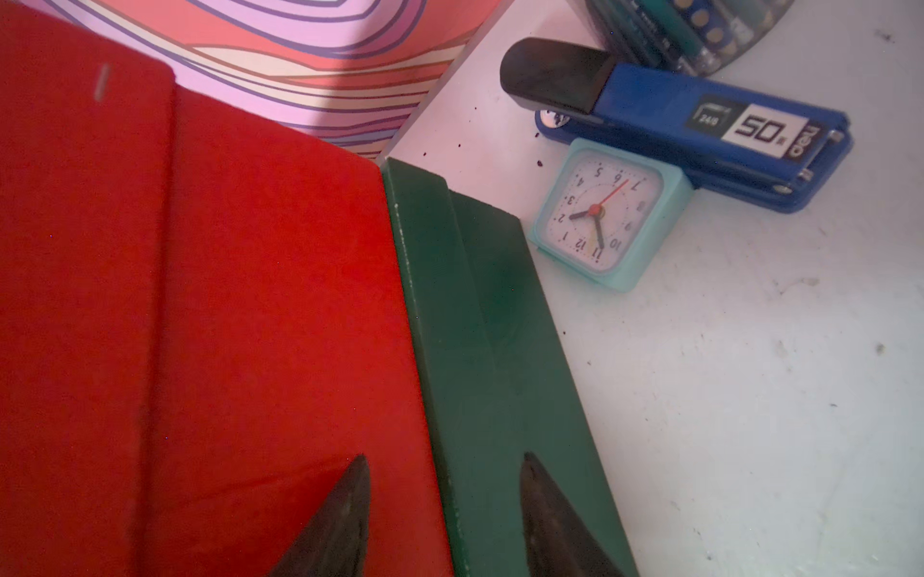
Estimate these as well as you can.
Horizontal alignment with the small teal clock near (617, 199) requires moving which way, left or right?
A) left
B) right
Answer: B
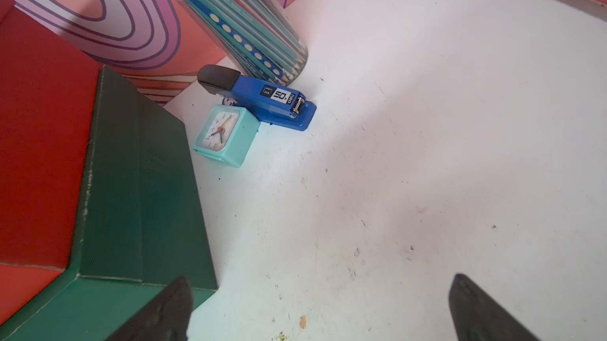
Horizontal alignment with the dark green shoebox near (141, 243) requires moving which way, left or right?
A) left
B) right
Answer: A
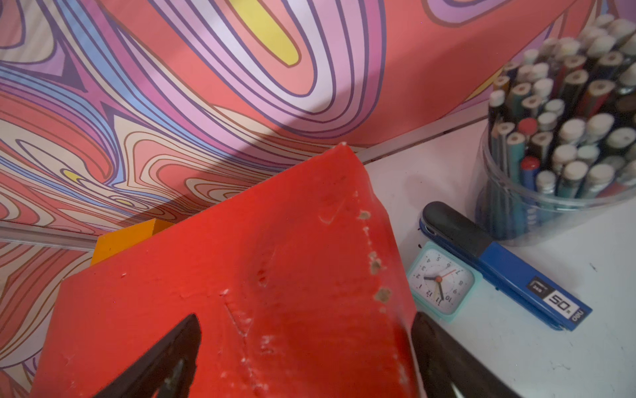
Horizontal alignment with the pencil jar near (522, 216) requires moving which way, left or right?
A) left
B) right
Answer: B
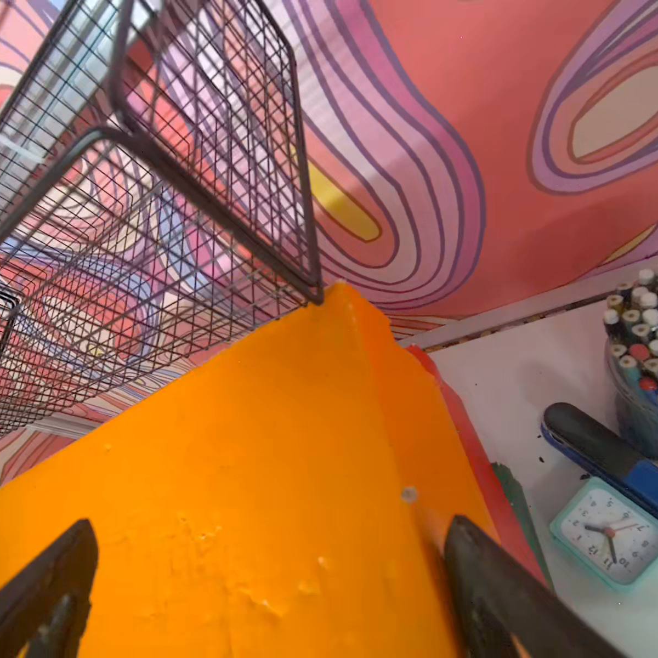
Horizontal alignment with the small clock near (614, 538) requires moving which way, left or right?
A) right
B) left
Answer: A
